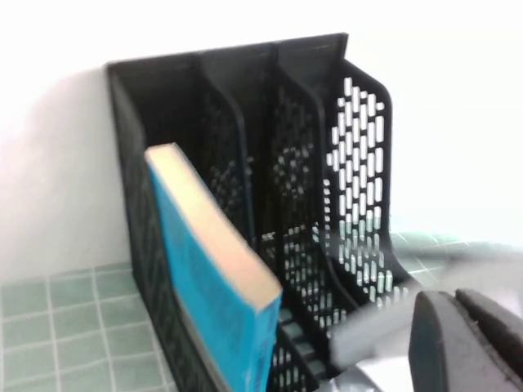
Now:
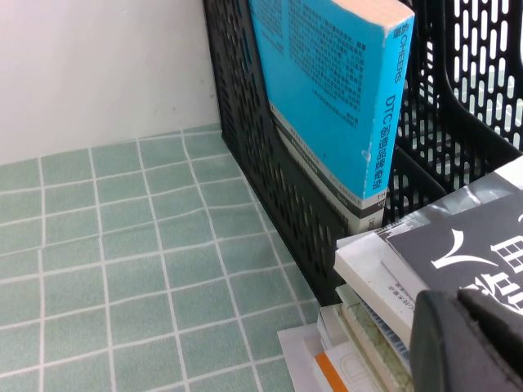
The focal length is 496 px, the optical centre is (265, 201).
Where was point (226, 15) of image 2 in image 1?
[141, 204]
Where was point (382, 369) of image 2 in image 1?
out of view
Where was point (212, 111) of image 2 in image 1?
[124, 251]
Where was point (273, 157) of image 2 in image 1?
[174, 328]
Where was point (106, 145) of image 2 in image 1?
[15, 282]
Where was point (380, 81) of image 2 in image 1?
[254, 335]
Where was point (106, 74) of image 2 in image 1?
[22, 225]
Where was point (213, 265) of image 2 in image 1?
out of view
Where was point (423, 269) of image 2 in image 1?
out of view
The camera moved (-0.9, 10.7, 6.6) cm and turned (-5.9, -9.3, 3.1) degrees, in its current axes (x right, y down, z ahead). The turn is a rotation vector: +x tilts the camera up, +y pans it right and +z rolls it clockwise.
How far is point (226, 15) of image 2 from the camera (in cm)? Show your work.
In image 1: (141, 204)
Lens distortion: small
Corrected for the turn = (141, 204) rotated by (5.9, 9.3, -3.1) degrees = (223, 158)
Parallax in y = 158 - 15 = 143 px
Pixels from centre = 158 - 201 = -43 px
Depth = (focal length * move down - pixels from centre * move ahead) / parallax = (496 * 10.7 - (-43) * 6.6) / 143 = (5307.2 - (-283.8)) / 143 = 5591 / 143 = 39.1 cm
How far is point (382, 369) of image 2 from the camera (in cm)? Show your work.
In image 1: out of view, so can't triangulate
Estimated depth ≈ 28.3 cm
